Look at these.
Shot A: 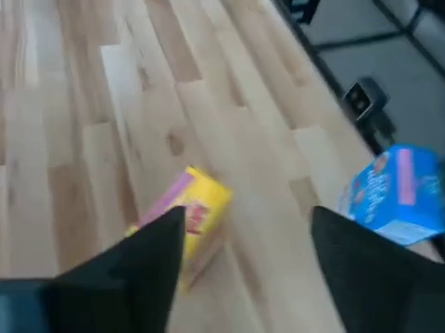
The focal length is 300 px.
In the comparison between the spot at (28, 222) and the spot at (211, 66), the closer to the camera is the spot at (28, 222).
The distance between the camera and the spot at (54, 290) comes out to 3.6 centimeters.
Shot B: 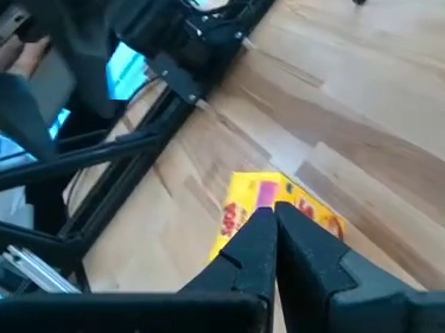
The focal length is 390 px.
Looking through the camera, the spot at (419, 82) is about 34.6 centimeters away.
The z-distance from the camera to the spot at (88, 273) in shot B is 58.9 centimeters.
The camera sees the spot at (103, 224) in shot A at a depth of 33.0 centimeters.
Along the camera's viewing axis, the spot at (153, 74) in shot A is 44.4 centimeters out.
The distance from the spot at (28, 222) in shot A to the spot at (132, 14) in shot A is 37.0 centimeters.
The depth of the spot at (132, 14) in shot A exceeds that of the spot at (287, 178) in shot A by 12.3 centimeters.
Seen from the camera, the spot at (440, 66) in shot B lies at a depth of 33.7 centimeters.
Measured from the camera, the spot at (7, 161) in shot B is 50.9 centimeters away.
